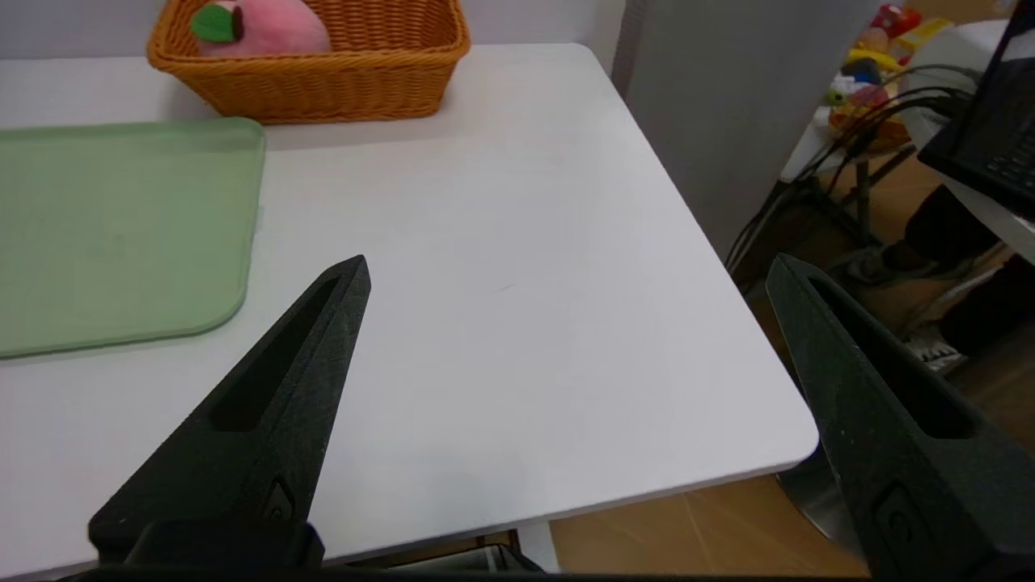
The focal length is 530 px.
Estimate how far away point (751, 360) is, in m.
0.405
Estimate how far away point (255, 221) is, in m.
0.454
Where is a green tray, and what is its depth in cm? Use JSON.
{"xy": [131, 196], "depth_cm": 45.9}
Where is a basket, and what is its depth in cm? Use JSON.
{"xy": [350, 83], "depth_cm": 51.1}
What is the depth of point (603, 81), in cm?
65.4
